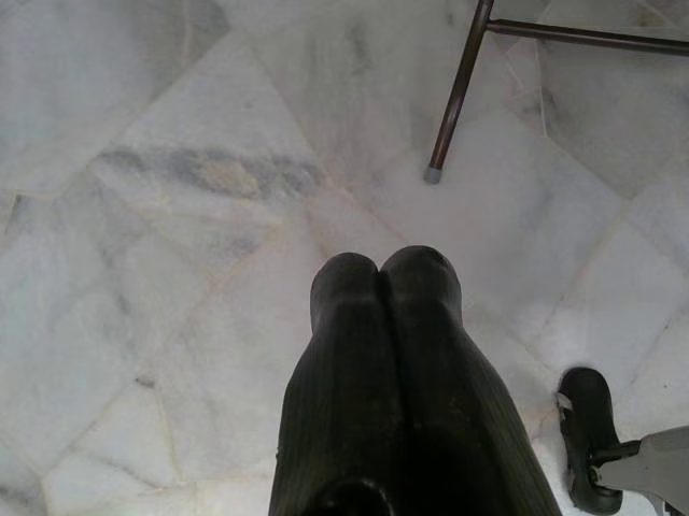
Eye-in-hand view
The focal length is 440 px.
Where in the image can you see the marble floor? (163,192)
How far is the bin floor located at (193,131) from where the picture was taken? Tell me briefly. I can't see the bin floor here.
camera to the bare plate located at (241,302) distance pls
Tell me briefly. No bare plate in view, so I can't say.
Tell me the distance between the camera and the spot at (229,495). Use a full sentence. In camera coordinates, the spot at (229,495) has a depth of 23.4 in.
